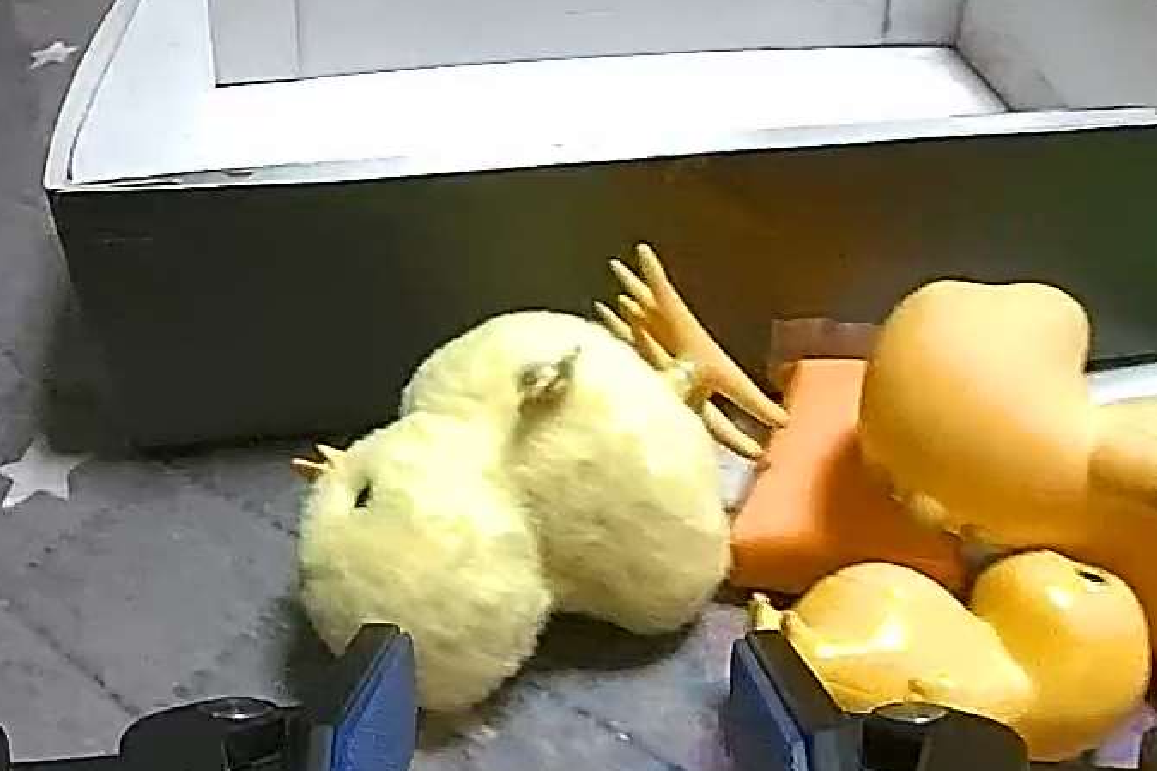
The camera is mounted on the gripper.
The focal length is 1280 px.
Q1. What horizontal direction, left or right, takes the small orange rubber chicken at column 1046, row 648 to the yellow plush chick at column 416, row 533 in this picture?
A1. left

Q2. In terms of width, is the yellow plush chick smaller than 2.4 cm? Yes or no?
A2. no

